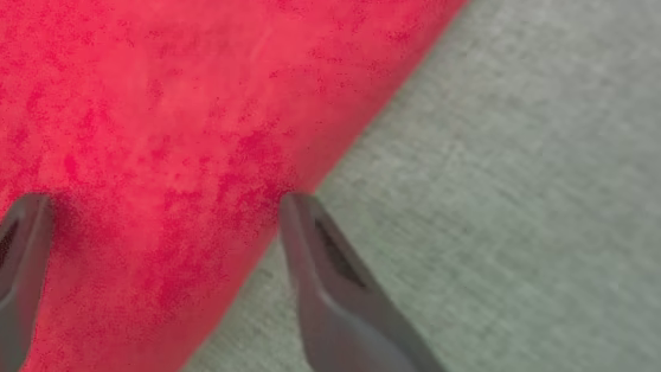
The distance from the camera to point (653, 180) is 13 cm.
The distance from the camera to point (608, 344) is 13 cm.
The distance from the camera to point (238, 81) is 12 cm.
The distance from the camera to point (127, 302) is 13 cm.
